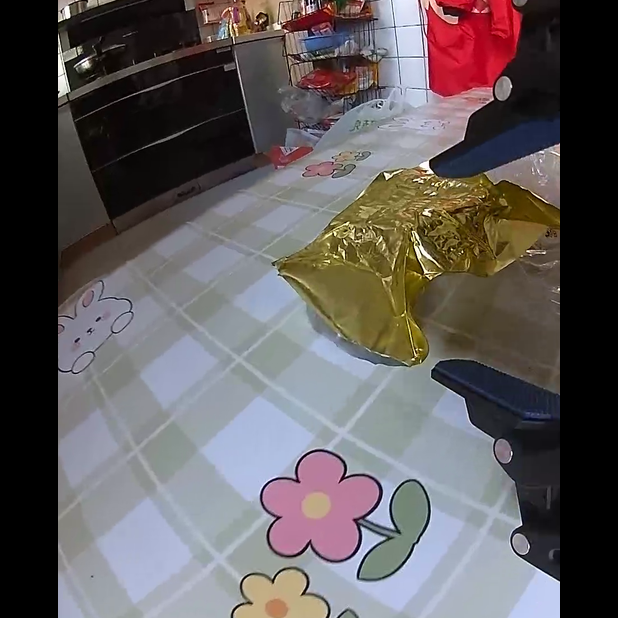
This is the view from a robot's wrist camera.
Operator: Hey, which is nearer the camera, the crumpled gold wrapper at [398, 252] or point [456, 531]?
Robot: Point [456, 531]
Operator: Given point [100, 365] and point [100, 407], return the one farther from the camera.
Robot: Point [100, 365]
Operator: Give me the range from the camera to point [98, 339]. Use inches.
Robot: 7.3 in
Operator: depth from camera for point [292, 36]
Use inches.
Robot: 53.1 in
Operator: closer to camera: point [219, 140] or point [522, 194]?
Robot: Point [522, 194]
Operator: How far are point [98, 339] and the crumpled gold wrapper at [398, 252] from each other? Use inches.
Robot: 7.1 in
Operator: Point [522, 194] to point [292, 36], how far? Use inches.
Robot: 71.4 in
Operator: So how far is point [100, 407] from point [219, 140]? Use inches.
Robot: 74.2 in
